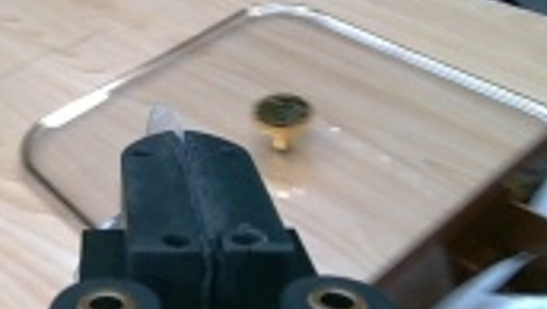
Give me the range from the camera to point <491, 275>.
30 centimetres
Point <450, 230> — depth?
29 centimetres
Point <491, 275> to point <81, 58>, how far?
33 centimetres
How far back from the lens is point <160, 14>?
55 centimetres
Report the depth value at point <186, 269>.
8 centimetres
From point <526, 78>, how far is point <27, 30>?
36 centimetres
